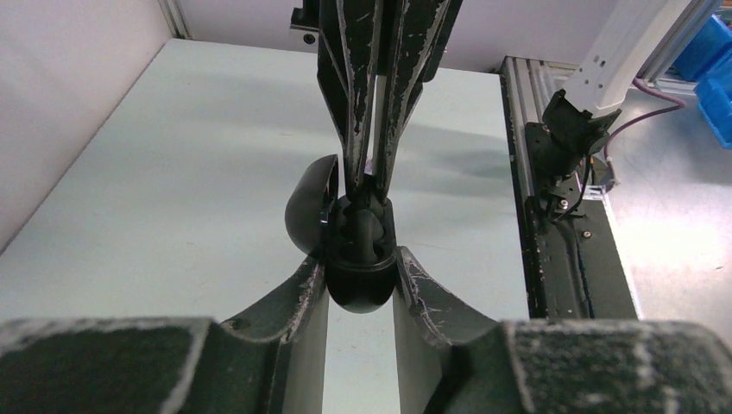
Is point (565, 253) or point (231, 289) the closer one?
point (231, 289)

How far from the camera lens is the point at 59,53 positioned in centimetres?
55.2

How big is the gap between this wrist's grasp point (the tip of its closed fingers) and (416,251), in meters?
0.38

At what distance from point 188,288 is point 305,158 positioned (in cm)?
26.4

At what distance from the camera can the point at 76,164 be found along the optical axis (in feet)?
1.92

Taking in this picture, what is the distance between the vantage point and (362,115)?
140mm

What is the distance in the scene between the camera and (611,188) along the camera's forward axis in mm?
603

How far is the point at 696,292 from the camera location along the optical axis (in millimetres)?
504

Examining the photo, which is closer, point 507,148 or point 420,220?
point 420,220

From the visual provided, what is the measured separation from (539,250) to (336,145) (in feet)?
1.17

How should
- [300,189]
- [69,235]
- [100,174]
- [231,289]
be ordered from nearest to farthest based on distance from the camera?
[300,189] < [231,289] < [69,235] < [100,174]

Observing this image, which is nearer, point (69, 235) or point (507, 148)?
point (69, 235)

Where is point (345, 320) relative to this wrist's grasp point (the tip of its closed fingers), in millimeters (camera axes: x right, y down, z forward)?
(-27, 122, 313)

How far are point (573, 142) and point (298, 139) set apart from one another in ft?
1.40

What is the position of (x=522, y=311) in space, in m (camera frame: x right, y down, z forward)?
(0.199, 0.135, 0.478)

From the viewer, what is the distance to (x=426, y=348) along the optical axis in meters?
0.06

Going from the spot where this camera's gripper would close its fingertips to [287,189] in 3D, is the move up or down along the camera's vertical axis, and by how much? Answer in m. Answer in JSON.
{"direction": "up", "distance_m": 0.047}

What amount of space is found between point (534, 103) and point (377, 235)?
2.310 ft

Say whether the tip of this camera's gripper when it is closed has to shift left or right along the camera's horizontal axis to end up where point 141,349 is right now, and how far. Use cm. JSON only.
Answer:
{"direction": "left", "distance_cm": 1.8}

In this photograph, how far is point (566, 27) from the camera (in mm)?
738

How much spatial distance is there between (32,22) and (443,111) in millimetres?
635

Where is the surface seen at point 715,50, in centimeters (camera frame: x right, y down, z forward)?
(66.7, -30.3, 71.1)

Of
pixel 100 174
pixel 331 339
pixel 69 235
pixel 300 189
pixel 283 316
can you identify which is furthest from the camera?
pixel 100 174

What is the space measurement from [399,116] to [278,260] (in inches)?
15.87

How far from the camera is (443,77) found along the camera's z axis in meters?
0.76

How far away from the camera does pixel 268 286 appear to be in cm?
48.4

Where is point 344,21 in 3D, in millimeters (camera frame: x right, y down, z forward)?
(-9, -67, 133)
